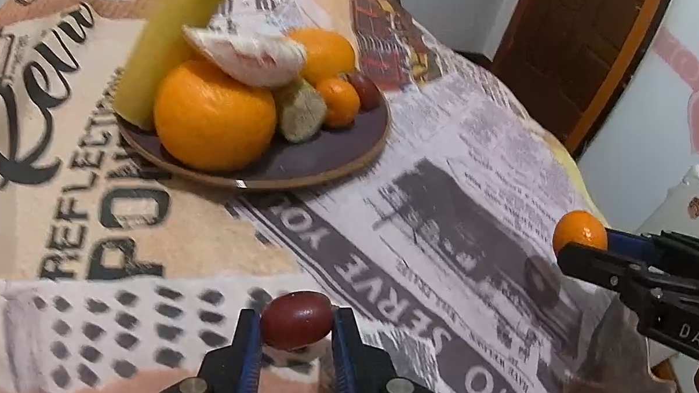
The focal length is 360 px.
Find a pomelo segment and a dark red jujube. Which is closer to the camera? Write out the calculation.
Pomelo segment: at (249, 52), depth: about 14.8 cm
Dark red jujube: at (296, 319), depth: about 11.2 cm
Comparison: 11.2 < 14.8
Closer to the camera: dark red jujube
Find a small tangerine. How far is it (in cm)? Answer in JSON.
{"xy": [337, 101], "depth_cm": 22.3}
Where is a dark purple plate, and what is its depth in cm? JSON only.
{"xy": [327, 145], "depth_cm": 22.7}
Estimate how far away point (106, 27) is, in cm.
30.4
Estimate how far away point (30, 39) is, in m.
0.265
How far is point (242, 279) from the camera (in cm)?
16.1
